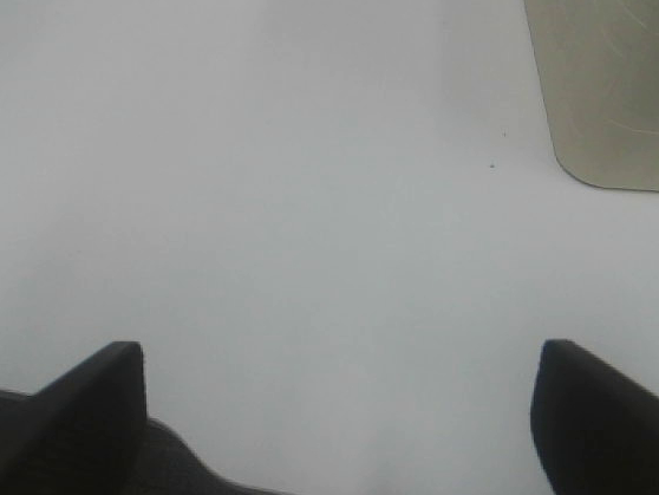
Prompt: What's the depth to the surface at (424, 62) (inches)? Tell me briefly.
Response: Somewhere near 18.7 inches.

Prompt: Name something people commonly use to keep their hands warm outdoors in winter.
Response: Gloves or mittens

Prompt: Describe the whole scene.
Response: A pale, mostly empty tabletop fills most of the view, with a couple of tiny dark specks on it. A dull beige-grey item with a rounded corner is partly visible at the top right. Dark gripper fingers reach in from the two bottom corners, and there is a dark area past the surface's edge at the bottom left.

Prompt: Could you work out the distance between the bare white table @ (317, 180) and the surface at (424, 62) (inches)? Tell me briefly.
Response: 5.8 inches or so.

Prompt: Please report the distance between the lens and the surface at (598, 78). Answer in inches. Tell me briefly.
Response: 14.0 inches or so.

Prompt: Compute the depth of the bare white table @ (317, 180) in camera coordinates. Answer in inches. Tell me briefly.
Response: Estimated at 16.2 inches.

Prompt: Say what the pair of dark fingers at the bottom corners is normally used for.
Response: Grasping and holding objects

